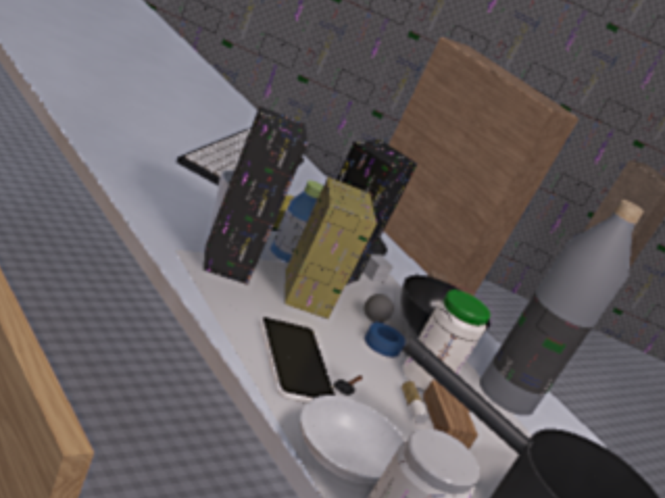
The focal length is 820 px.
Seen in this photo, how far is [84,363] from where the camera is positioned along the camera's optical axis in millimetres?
2280

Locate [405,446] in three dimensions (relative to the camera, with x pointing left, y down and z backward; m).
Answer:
(-0.068, 0.184, -0.755)

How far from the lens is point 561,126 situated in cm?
211.5

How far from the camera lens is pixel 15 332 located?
580mm

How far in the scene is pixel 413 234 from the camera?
93.72 inches

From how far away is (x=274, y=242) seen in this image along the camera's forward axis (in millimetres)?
1239

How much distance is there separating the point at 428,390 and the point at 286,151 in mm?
352

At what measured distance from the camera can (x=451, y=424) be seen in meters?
0.972

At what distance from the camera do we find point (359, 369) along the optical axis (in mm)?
1049

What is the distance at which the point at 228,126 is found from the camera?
1655mm

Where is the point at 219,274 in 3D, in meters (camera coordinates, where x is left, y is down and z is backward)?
(0.151, 0.034, -1.109)

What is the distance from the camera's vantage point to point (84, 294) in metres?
2.576

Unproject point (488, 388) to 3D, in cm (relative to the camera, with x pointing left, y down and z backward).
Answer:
(-21.6, 19.2, -112.6)

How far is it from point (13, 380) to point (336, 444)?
41.1 centimetres
